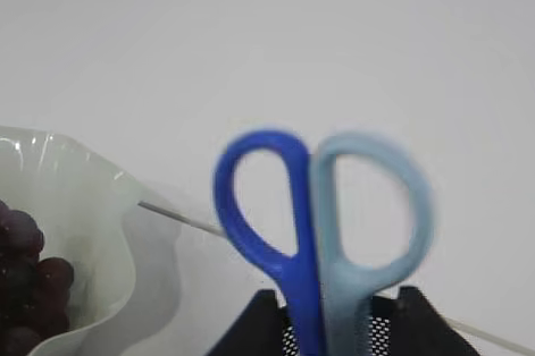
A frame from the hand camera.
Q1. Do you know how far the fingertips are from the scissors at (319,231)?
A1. The fingertips are 2.2 cm from the scissors at (319,231).

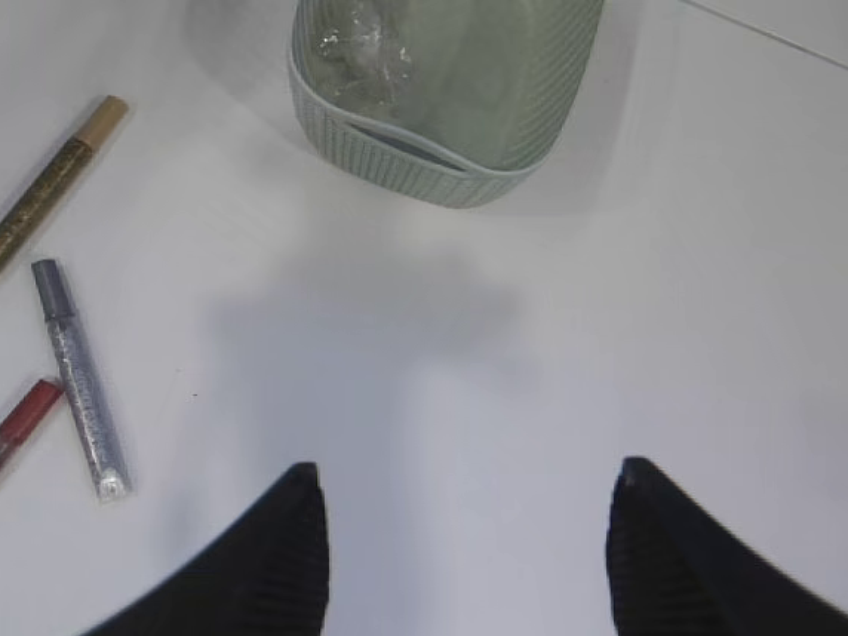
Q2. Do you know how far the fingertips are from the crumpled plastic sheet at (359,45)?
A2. The fingertips are 36.5 cm from the crumpled plastic sheet at (359,45).

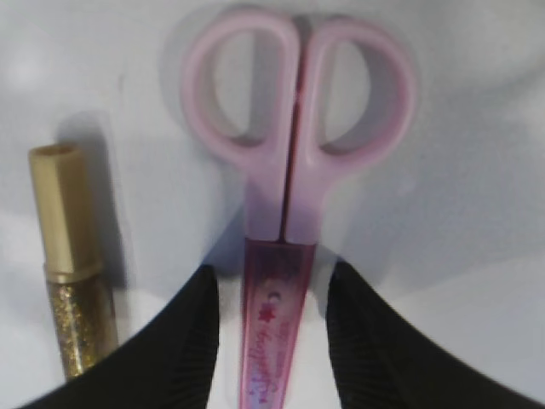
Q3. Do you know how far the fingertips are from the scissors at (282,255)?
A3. The fingertips are 1.6 cm from the scissors at (282,255).

